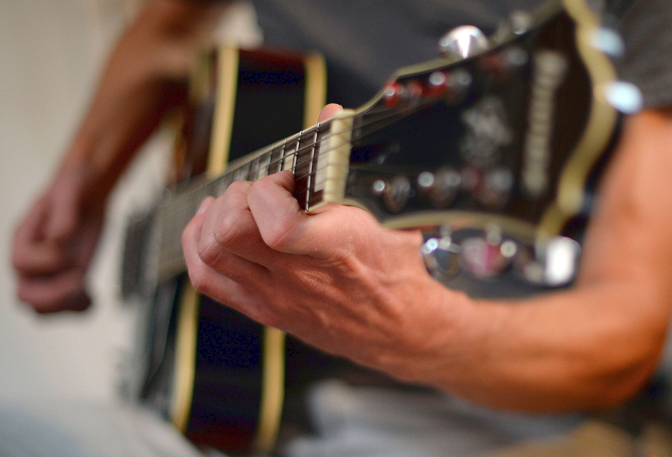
The guitar neck at column 249, row 169 sits seventeen inches from the camera.
